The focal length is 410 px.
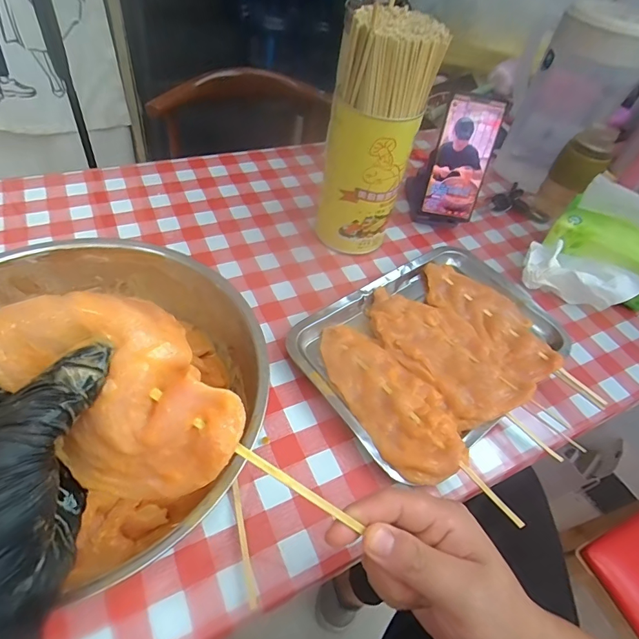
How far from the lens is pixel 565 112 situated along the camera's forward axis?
573 mm

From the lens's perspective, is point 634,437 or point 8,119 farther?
point 8,119

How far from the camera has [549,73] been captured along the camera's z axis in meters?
0.593

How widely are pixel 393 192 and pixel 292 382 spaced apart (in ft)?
0.843

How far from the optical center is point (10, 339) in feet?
0.642

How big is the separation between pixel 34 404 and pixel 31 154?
4.246ft

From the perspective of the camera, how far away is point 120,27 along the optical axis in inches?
39.89

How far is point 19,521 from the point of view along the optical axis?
159 millimetres

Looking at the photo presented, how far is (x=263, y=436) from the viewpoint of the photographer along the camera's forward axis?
37.9 centimetres

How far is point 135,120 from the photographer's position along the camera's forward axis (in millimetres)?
1153

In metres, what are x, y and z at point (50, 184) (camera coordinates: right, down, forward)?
(-0.361, -0.181, 0.555)

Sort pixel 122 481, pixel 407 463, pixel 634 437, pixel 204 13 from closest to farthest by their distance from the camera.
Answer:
1. pixel 122 481
2. pixel 407 463
3. pixel 634 437
4. pixel 204 13

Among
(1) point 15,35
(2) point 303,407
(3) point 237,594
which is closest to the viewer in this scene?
(3) point 237,594

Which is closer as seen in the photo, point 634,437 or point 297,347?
point 297,347

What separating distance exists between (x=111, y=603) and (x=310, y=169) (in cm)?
59.8

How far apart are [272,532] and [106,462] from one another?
0.174m

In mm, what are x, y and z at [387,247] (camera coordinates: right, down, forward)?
(94, -99, 569)

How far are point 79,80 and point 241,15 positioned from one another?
809 mm

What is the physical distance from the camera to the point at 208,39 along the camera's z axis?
1.658 metres

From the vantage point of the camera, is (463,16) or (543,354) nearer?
(543,354)

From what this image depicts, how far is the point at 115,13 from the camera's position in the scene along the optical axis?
0.991m

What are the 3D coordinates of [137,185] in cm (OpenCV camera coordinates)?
(-25.6, -18.8, 58.0)

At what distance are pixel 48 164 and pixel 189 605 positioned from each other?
1.297 meters
